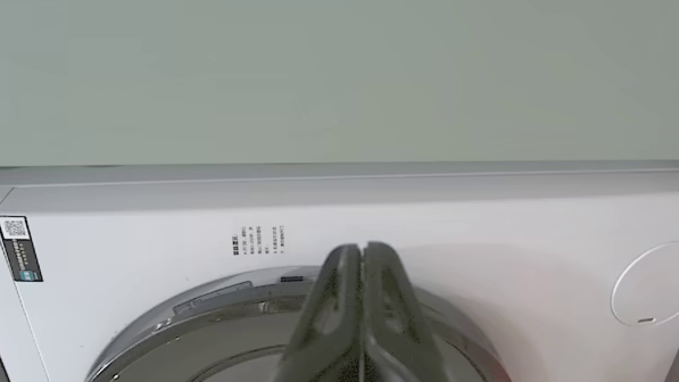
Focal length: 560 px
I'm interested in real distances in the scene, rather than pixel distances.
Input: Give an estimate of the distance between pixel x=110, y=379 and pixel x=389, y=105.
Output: Around 14.3 inches.
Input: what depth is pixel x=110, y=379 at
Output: About 20.6 inches from the camera.
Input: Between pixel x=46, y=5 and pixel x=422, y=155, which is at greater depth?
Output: Probably pixel x=422, y=155.
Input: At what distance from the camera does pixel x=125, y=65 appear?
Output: It's 17.7 inches away.
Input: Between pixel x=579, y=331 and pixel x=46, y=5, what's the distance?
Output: About 23.6 inches, straight-line.
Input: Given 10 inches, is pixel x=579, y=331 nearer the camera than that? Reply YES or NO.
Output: NO
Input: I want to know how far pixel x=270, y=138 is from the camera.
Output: Estimated at 19.2 inches.
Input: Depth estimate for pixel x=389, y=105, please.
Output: 19.1 inches or so.
